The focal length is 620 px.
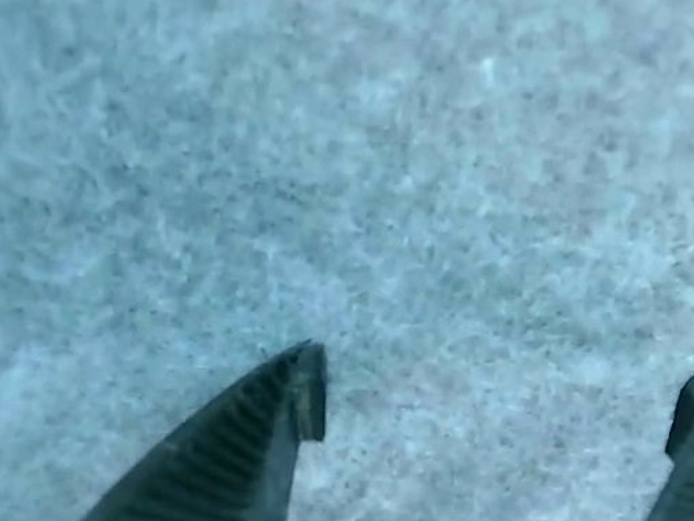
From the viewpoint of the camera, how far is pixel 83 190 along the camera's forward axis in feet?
0.358

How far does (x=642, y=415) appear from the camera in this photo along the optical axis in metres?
0.127

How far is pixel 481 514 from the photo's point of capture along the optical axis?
0.128 metres

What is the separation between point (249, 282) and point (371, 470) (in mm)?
45

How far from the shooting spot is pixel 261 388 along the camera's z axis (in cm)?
10.4

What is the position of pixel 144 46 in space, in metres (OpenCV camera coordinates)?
(-0.034, -0.036, 0.105)

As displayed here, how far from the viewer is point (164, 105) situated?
10.7 centimetres

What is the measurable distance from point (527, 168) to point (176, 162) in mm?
64

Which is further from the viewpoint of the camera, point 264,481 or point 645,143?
point 645,143

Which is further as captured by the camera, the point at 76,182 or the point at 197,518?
the point at 76,182

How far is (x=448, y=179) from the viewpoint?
0.115 m

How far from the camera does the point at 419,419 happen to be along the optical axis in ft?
0.406

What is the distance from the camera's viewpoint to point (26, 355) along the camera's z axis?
11.4 cm

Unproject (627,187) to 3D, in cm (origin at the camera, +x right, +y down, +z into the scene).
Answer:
(5.5, -1.4, 11.8)

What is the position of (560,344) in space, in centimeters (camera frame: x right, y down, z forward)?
(4.3, 1.7, 12.3)

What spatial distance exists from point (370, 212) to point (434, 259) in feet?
0.051

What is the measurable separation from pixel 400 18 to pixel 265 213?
42mm

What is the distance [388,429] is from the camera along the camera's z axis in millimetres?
124

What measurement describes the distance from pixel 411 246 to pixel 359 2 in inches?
1.76

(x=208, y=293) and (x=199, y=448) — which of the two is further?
(x=208, y=293)
